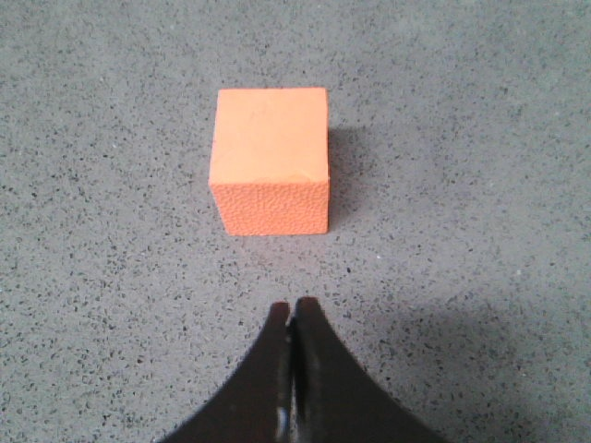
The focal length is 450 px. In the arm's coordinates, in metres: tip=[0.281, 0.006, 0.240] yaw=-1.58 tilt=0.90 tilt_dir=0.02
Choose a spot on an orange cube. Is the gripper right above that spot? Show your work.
Orange cube: pixel (270, 186)
Where the gripper would land: (315, 408)
Error right in the picture ≈ -0.017 m
Error up in the picture ≈ 0.095 m
Picture right, in the arm's axes = (cos(yaw), sin(yaw)) = (cos(-1.58), sin(-1.58)) = (-0.009, -1.000)
Picture up, in the arm's axes = (-sin(yaw), cos(yaw)) = (1.000, -0.009)
Move = error right · picture right + error up · picture up = -0.017 · (-0.009, -1.000) + 0.095 · (1.000, -0.009) = (0.095, 0.016) m
Goal = tip + move = (0.281, 0.006) + (0.095, 0.016) = (0.376, 0.022) m
Length of the move = √(0.095² + 0.016²) = 0.096 m
Lined up (within 0.02 m)? 0.096 ≥ 0.02, so no
